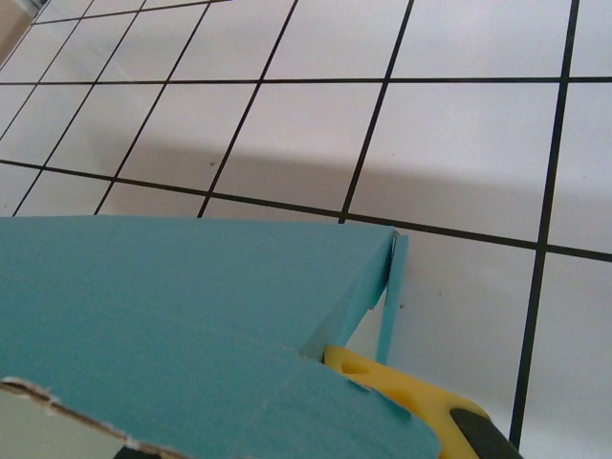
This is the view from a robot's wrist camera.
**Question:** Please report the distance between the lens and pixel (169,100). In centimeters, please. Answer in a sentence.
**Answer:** The estimated depth of pixel (169,100) from the camera is 32.1 cm.

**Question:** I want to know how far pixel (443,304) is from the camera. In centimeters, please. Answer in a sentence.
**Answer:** The distance from the camera to pixel (443,304) is 18.0 cm.

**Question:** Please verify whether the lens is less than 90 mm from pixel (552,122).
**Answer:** No

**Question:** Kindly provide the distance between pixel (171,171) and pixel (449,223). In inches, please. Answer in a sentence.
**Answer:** Between pixel (171,171) and pixel (449,223), the distance is 7.9 in.

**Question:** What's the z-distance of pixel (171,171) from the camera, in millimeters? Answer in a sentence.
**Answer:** From where the picture was taken, pixel (171,171) is about 284 mm away.

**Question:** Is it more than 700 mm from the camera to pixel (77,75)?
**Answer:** No

